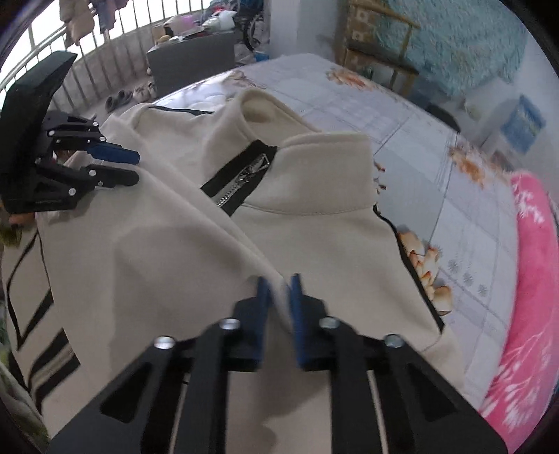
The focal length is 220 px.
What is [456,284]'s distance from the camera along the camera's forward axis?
0.488 ft

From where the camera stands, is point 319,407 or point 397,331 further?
point 397,331

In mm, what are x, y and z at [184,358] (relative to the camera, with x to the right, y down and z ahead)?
(-33, 45, 61)

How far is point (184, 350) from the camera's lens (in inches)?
2.58

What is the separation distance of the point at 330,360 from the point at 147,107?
0.328 metres

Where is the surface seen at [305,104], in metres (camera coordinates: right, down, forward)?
(0.041, -0.178, 0.265)

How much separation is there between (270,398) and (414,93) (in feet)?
5.769

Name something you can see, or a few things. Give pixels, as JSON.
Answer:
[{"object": "pink blanket", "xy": [534, 279]}]

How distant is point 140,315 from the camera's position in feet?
0.377

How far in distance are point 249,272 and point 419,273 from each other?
14.5cm

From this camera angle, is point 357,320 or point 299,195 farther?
point 299,195

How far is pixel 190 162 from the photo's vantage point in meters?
0.186

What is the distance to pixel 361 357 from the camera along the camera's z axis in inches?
2.23

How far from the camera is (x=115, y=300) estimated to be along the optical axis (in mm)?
116

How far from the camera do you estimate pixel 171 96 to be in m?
0.274

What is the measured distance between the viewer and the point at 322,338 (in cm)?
7.1

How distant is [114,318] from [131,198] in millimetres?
101

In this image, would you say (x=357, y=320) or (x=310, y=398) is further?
(x=357, y=320)
